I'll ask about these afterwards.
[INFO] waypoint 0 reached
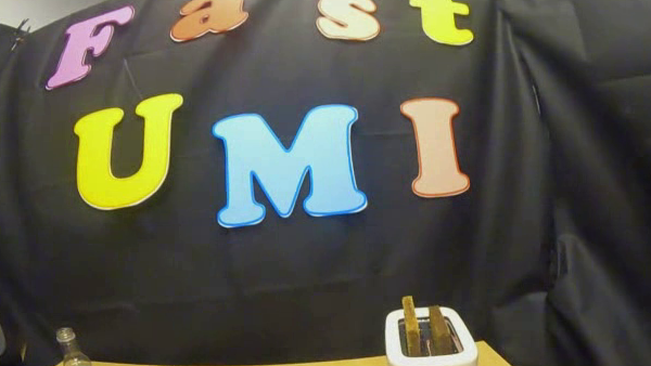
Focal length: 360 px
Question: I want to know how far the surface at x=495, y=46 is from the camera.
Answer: 0.988 m

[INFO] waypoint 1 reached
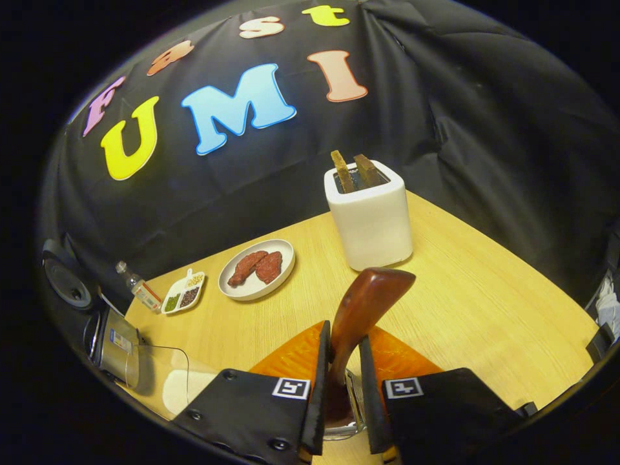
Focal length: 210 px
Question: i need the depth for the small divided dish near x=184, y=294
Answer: 0.499 m

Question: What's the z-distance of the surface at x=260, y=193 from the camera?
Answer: 0.727 m

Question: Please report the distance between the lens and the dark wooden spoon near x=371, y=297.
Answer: 0.095 m

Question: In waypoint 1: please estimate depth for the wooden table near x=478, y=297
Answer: 0.214 m

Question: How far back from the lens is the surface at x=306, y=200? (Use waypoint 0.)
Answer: 0.875 m

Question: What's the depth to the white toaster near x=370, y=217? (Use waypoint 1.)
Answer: 0.295 m

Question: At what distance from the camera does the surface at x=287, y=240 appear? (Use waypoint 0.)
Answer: 0.858 m

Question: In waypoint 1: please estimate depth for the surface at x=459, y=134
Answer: 0.542 m

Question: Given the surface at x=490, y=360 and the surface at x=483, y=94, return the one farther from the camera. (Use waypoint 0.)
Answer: the surface at x=483, y=94

